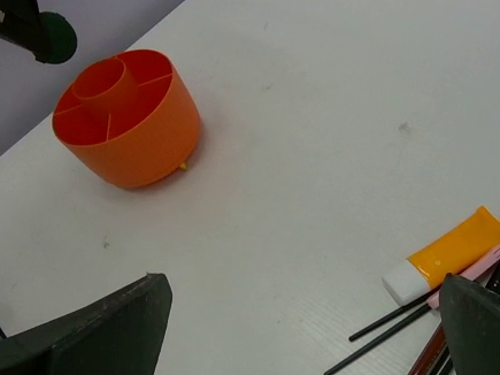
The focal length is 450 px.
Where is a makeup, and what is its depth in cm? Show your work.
Position in the image: (422, 273)
Endpoints: (392, 295), (498, 222)
Span in the image = sqrt((498 - 392)**2 + (295 - 222)**2) = 129 px
Physical span ~ 11.6 cm
Distance from the camera = focal length * physical span / span in the image = 450 * 11.6 / 129 = 40.5 cm
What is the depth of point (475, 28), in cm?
54.2
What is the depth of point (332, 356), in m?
0.38
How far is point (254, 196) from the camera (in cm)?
48.9
